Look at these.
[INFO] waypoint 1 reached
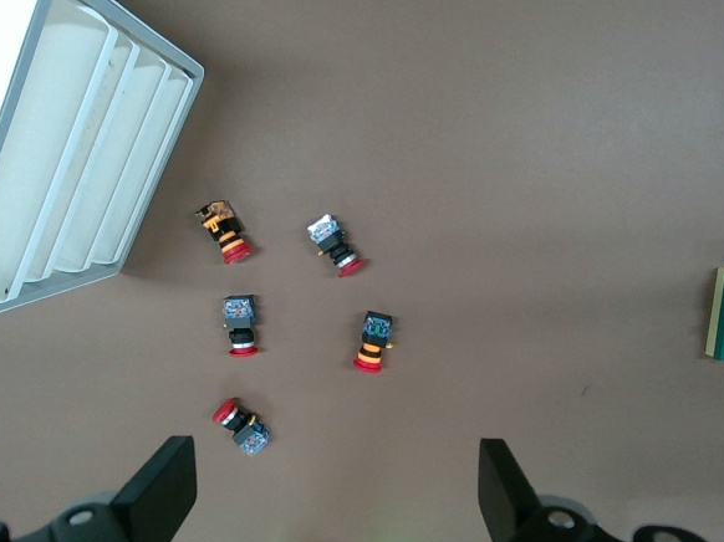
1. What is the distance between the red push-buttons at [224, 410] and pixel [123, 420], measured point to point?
152 mm
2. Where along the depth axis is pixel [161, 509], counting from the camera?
126 mm
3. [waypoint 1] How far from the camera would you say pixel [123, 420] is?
671 mm
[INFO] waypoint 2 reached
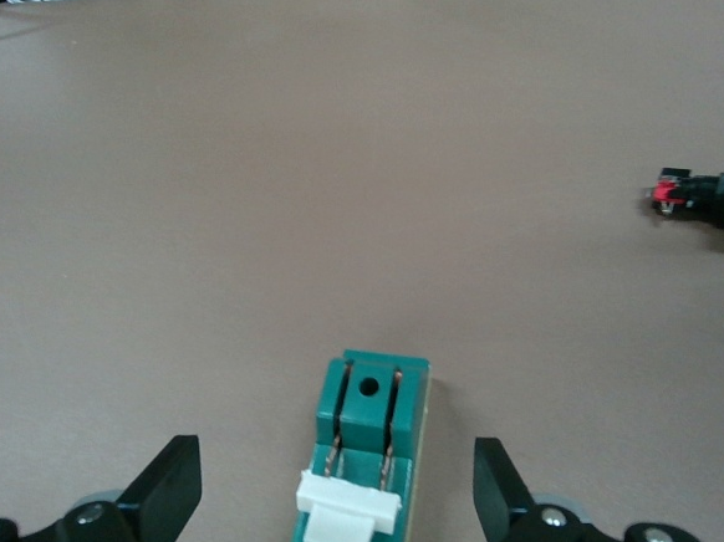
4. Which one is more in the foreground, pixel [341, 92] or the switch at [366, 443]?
the switch at [366, 443]
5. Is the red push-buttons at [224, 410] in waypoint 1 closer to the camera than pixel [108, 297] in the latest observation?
nope
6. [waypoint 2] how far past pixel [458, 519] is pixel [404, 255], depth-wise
99 mm
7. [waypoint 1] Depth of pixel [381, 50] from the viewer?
586 mm
